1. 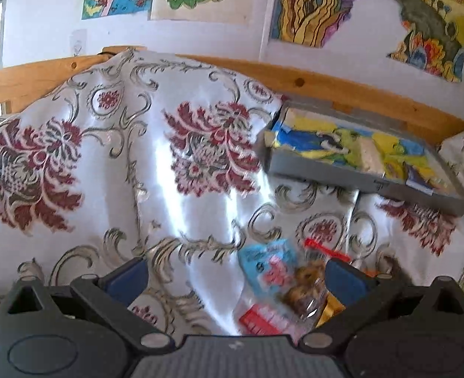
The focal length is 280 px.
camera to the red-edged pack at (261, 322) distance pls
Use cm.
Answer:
23.4 centimetres
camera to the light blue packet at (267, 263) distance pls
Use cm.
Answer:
29.8 centimetres
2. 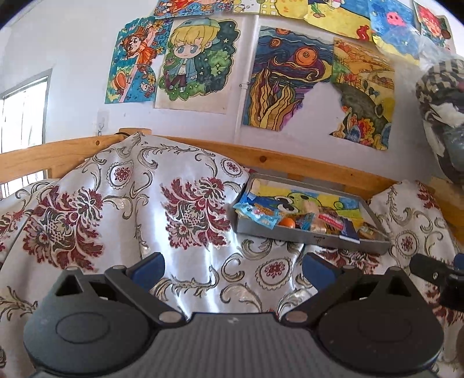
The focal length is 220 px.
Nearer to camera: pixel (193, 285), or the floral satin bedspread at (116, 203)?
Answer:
pixel (193, 285)
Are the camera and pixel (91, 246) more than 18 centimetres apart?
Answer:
yes
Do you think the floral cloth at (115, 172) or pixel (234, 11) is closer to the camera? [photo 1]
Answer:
the floral cloth at (115, 172)
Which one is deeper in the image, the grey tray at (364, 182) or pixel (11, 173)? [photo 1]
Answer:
the grey tray at (364, 182)
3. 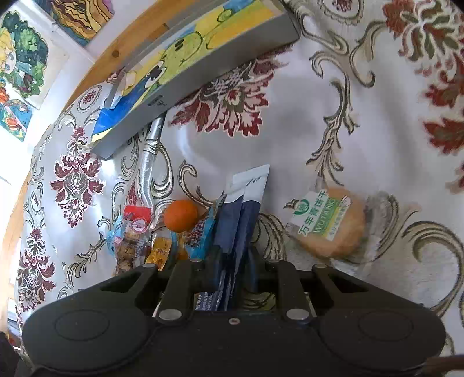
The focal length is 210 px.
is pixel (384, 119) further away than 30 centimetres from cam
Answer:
no
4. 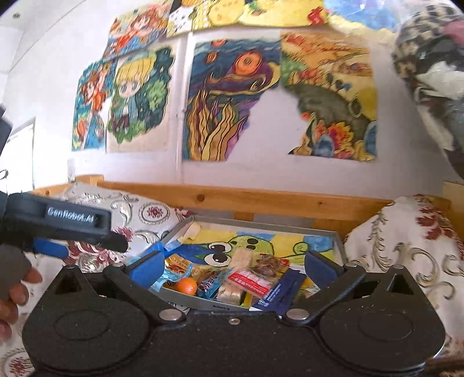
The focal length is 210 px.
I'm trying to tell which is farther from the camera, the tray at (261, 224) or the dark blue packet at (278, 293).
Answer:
the tray
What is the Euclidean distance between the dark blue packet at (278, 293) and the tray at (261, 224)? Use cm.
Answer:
22.9 centimetres
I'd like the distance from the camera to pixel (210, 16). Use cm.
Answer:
49.2 centimetres
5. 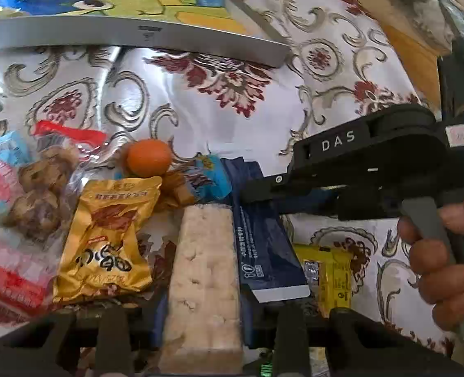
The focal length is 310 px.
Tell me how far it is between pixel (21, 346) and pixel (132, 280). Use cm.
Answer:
10.9 centimetres
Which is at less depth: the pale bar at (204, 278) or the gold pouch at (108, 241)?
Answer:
the pale bar
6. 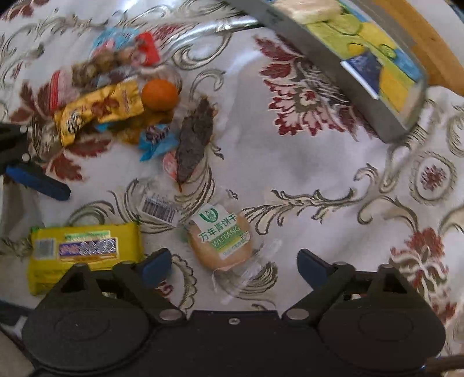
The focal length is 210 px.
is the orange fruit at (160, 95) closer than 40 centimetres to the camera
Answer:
yes
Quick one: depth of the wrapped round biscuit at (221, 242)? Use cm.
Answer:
15.3 centimetres
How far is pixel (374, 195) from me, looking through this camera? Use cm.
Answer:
18.9 centimetres
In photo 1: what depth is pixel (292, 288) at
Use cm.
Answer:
25.9 centimetres
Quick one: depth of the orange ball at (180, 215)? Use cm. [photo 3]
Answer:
22.4 centimetres
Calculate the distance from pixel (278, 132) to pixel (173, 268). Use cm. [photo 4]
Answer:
40.9 centimetres
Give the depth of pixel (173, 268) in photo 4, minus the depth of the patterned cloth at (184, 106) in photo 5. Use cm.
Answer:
8.4 centimetres
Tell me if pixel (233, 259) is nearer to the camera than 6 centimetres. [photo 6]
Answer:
no
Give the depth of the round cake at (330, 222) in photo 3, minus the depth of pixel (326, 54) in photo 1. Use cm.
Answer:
-46.2 centimetres
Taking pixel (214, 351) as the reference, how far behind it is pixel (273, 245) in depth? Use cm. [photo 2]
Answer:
38.7 centimetres
